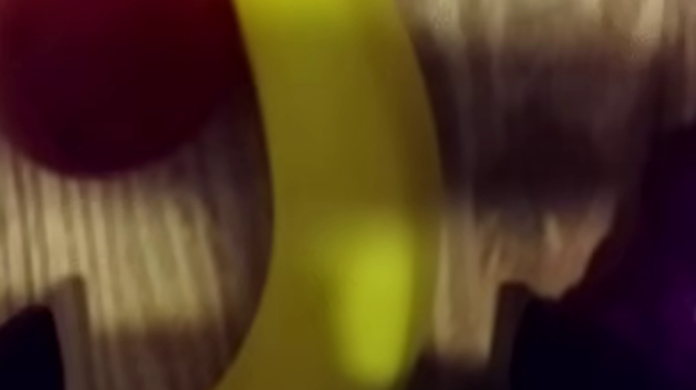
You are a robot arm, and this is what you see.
**Find a small red fruit and give the pixel. It may not be in the frame, in which case answer "N/A".**
x=102, y=43

